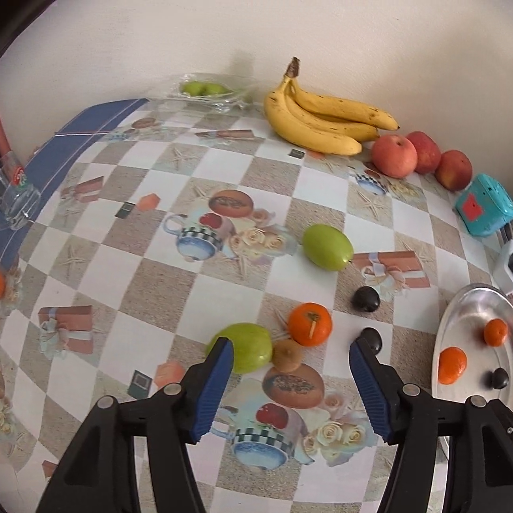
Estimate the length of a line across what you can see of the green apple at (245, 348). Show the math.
Physical size ≈ 4.3 cm
Endpoints: (220, 330), (267, 363)
Size in pixels = √((267 - 220)² + (363 - 330)²) = 57 px
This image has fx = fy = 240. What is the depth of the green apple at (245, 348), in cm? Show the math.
Distance = focal length · physical size / size in pixels = 240 · 4.3 / 57 = 18.1 cm
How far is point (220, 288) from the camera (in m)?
0.217
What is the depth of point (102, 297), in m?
0.190
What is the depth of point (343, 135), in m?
0.319
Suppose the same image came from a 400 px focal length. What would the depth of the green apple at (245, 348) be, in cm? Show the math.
Distance = focal length · physical size / size in pixels = 400 · 4.3 / 57 = 30.2 cm
